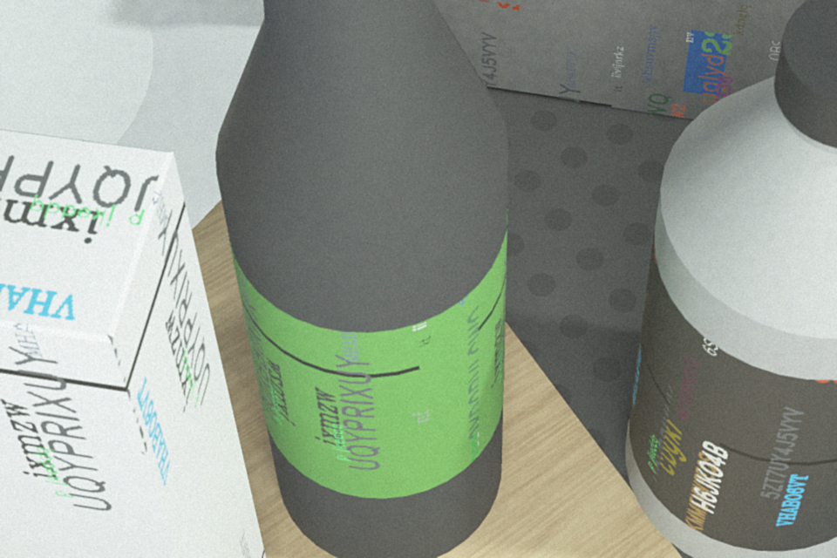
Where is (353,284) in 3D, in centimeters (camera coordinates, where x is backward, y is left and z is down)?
(-36.5, 1.3, 0.1)

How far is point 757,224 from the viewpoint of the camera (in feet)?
1.219

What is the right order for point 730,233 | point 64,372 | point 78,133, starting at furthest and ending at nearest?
1. point 78,133
2. point 730,233
3. point 64,372

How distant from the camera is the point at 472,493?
46.1 cm

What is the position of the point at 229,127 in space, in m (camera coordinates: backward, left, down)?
(-0.366, 0.037, -0.030)

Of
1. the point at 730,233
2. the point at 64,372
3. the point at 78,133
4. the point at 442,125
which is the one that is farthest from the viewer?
the point at 78,133

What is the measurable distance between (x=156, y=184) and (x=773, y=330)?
0.444 feet

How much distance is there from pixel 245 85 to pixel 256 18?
21.1cm

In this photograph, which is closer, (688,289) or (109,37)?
(688,289)

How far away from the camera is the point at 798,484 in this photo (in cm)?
42.8

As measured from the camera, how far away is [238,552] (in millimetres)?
423

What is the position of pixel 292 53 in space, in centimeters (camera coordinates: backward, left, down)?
(-33.4, 2.3, -4.1)

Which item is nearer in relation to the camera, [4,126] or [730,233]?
[730,233]

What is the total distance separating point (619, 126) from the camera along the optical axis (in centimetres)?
55.2

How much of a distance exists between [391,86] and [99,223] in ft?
0.201

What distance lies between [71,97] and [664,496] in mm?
222

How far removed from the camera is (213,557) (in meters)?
0.398

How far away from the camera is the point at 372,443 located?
1.376ft

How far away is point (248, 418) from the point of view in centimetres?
50.1

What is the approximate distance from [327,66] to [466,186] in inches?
1.71

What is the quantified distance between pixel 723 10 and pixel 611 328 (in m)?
0.093

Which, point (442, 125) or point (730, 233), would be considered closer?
point (442, 125)

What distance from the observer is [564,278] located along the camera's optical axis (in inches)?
20.59
